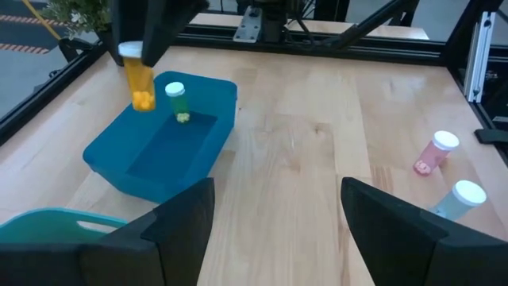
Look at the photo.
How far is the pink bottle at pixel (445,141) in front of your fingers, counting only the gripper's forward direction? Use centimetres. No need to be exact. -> 18 cm
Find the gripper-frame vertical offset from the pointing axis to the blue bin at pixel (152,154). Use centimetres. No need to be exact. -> down 8 cm
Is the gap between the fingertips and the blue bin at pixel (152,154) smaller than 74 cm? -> yes
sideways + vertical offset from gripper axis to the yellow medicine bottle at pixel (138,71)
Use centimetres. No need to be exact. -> left 12 cm and up 4 cm
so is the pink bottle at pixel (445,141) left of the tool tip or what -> no
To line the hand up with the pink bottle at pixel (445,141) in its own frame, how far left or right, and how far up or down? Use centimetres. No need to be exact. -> right 21 cm and down 4 cm
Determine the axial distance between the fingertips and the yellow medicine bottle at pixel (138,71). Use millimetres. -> 144 mm
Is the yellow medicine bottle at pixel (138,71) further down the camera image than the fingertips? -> no
